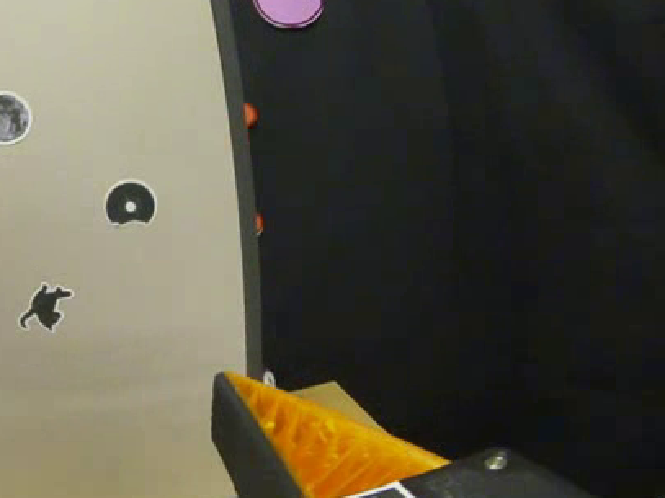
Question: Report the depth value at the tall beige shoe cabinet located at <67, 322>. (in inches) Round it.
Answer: 13 inches

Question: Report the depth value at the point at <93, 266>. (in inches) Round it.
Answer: 13 inches

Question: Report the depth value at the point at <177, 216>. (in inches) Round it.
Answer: 14 inches

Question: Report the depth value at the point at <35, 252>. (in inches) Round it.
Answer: 12 inches

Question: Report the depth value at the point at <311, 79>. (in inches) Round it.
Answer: 37 inches

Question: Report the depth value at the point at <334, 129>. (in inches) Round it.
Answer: 39 inches

